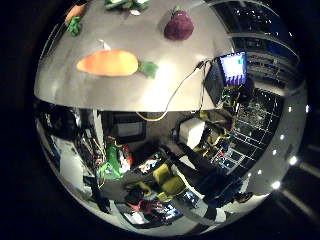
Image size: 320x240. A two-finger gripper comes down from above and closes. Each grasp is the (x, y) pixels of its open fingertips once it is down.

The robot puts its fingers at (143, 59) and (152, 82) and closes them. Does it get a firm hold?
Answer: Yes

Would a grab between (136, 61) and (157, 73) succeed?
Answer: Yes

